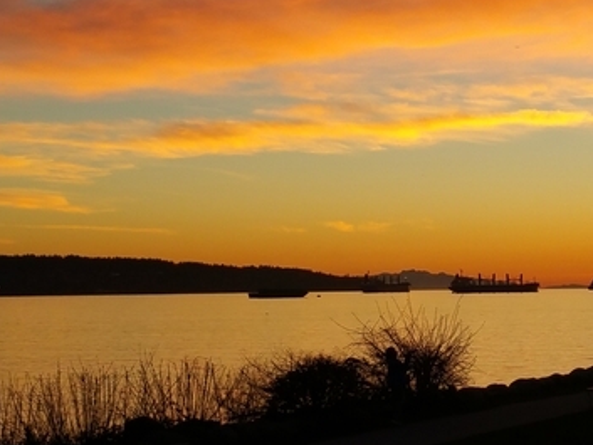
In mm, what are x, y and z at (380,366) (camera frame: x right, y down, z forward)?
(1688, 2894, 28530)

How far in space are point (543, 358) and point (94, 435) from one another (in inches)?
1658

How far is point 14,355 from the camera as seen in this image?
74215mm

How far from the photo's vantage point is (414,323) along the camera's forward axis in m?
32.9

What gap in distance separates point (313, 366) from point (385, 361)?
4.82 ft

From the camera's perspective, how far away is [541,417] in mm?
26400

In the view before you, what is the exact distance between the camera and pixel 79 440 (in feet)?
83.4

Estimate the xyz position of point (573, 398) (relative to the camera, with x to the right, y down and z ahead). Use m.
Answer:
(6.17, 3.95, 31.34)

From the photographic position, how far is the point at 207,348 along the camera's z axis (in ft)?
261

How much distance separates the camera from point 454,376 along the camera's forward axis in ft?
98.8

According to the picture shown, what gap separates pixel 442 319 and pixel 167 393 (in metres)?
7.10

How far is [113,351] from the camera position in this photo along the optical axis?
78262mm

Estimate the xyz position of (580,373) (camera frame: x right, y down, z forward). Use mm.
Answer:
(7870, 4225, 38999)

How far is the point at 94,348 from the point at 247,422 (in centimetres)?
5623

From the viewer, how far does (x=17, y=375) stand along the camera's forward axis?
5685cm

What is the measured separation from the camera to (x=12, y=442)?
25070mm
